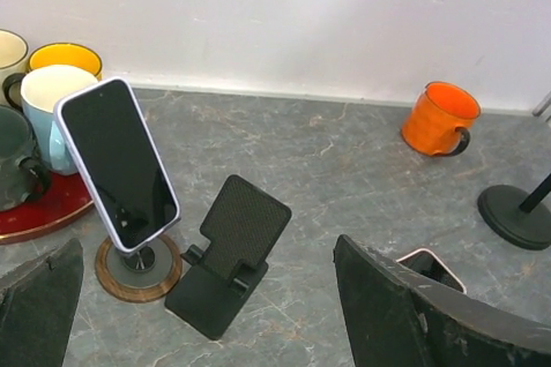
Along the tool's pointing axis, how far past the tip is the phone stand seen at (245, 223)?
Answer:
16.3 centimetres in the pointing direction.
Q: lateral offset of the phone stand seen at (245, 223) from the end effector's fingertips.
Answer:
It comes to 3.0 centimetres to the right.
